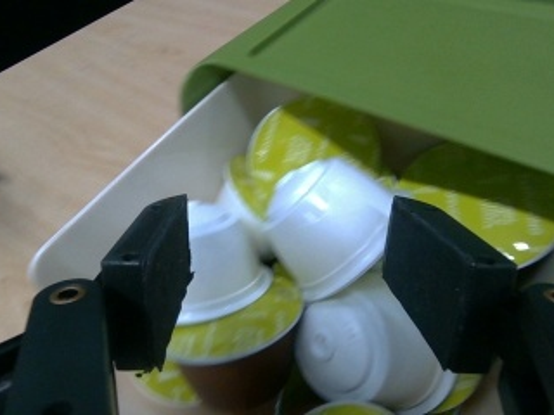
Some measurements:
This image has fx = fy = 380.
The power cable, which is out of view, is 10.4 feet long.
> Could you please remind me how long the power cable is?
The power cable is 10.4 feet long.
> Compute the depth of the white drawer-like box at x=135, y=178 in camera coordinates. Tell me briefly.
The white drawer-like box at x=135, y=178 sits about 132mm away.
> In terms of depth, which comes first from the camera: the surface at x=201, y=63 or the surface at x=359, y=187? Tell me briefly.
The surface at x=359, y=187.
> Which is further off, the surface at x=0, y=109 or the white capsule at x=329, y=218? Tell me briefly.
the surface at x=0, y=109
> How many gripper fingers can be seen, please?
Two gripper fingers
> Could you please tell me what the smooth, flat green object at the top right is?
It looks like a lid or cover partly over an open container.
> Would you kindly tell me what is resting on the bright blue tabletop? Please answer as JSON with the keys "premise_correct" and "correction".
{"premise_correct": false, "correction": "The tabletop is a light wood colour, not bright blue; an open container is resting on it."}
